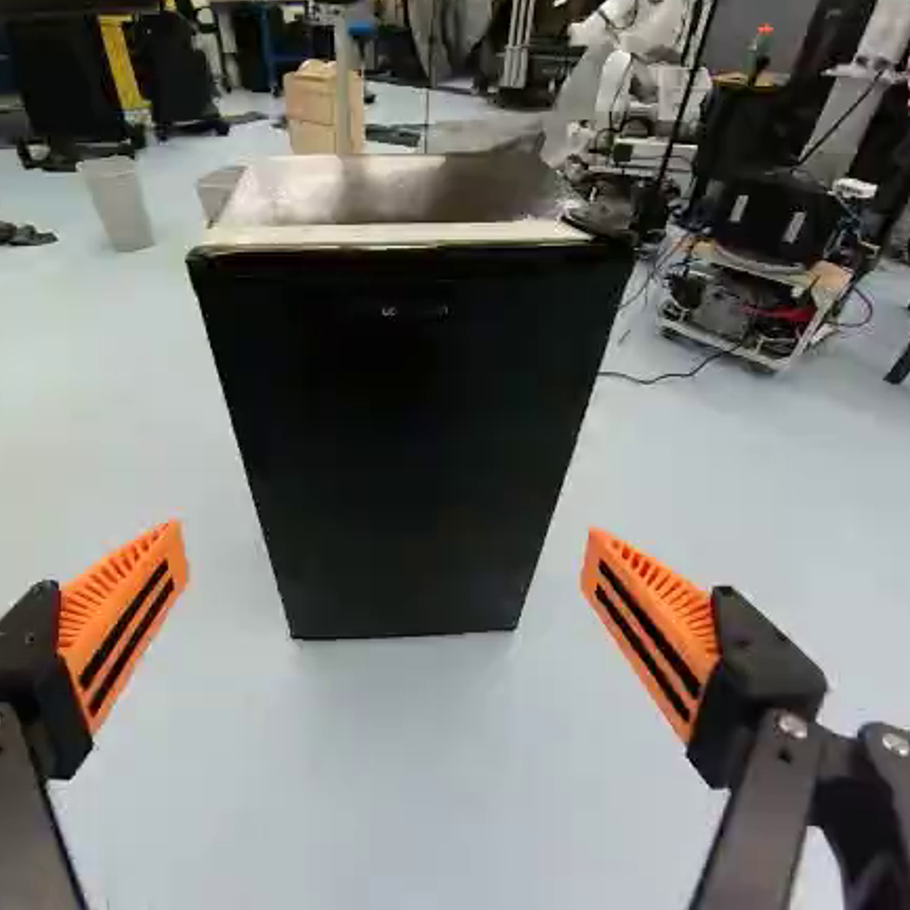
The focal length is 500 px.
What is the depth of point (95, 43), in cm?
352.6
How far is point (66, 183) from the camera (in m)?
3.612
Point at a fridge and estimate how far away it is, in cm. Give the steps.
Location: (400, 396)
Edges: (226, 403), (594, 384)
Span in pixels = √((594 - 226)² + (403 - 384)²) = 368 px
Real span ≈ 45.9 cm
Distance from the camera = focal length × real span / span in pixels = 500 × 45.9 / 368 = 62.4 cm
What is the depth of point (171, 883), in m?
0.719
